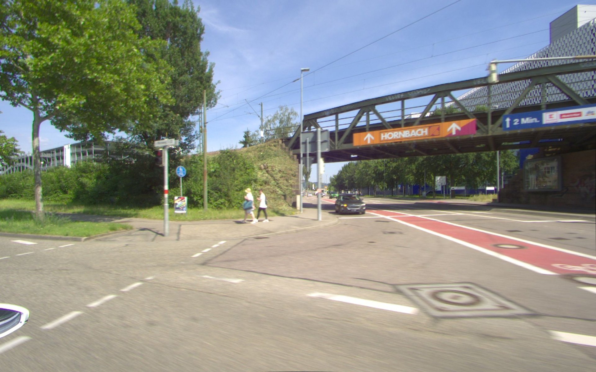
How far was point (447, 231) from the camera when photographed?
11.6 meters

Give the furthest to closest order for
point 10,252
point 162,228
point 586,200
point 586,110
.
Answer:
point 586,200
point 586,110
point 162,228
point 10,252

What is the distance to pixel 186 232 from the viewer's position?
11842mm

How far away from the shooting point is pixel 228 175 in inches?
940

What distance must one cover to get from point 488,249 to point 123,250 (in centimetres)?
975

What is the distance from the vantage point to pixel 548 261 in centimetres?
649

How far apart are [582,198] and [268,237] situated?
1026 inches

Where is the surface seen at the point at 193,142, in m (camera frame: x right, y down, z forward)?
(-9.61, -4.35, 27.97)

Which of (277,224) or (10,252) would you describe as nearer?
(10,252)

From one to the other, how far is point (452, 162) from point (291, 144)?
133 ft

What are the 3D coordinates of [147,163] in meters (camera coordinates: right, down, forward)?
(-13.71, -2.45, 27.64)

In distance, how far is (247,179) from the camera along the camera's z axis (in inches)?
925

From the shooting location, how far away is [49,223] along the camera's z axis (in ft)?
41.3

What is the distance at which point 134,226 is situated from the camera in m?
13.5

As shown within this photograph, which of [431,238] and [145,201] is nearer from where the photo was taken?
[431,238]

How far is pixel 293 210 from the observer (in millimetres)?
19968

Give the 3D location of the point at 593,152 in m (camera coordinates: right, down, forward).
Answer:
(21.85, -2.78, 22.57)

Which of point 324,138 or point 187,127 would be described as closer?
point 324,138

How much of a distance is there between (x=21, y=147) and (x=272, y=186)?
22438mm

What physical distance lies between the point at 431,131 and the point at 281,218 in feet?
44.4

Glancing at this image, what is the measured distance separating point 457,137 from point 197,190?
19.4 m

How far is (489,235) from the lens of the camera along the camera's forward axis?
1016cm

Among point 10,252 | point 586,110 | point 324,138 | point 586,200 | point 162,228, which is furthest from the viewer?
point 586,200
